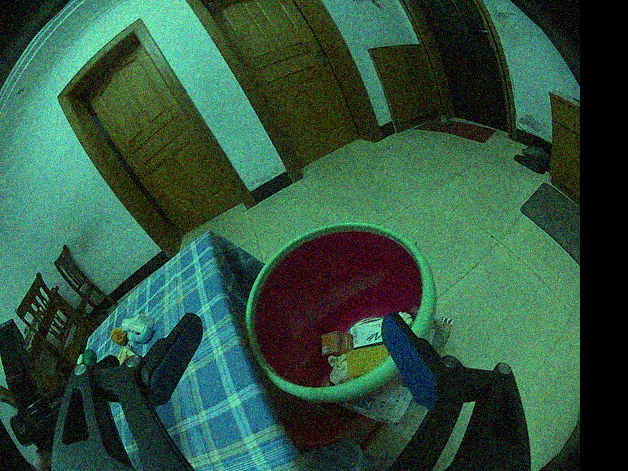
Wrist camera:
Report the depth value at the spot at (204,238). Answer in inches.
roughly 18.5 inches
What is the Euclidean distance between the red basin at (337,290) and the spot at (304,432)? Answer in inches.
roughly 10.5 inches
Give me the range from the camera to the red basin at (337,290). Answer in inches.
roughly 16.2 inches
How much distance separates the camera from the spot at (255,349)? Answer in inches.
roughly 10.0 inches
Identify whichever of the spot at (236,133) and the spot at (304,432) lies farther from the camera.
the spot at (236,133)
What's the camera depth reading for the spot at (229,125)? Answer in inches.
roughly 56.6 inches
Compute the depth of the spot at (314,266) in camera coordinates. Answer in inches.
roughly 14.6 inches
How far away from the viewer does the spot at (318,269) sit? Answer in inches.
roughly 14.8 inches
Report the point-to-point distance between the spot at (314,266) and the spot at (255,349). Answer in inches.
roughly 6.8 inches
